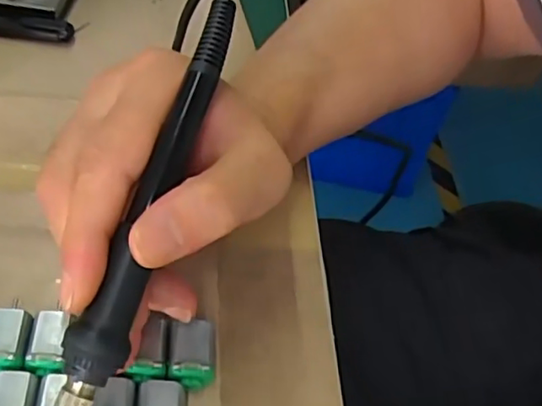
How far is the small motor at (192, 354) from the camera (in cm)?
24.9
